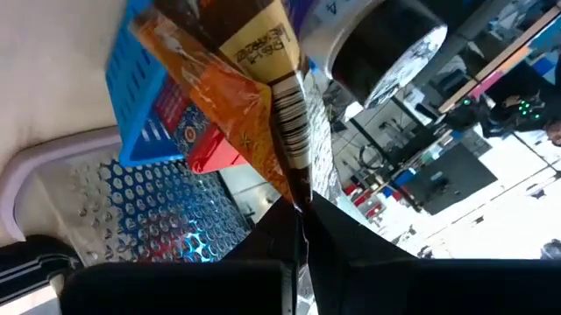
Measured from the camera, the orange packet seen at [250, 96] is 0.079 m away.
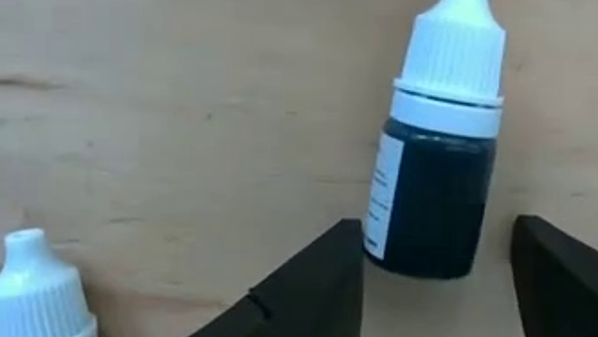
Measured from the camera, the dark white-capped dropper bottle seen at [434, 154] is 0.083 m away.
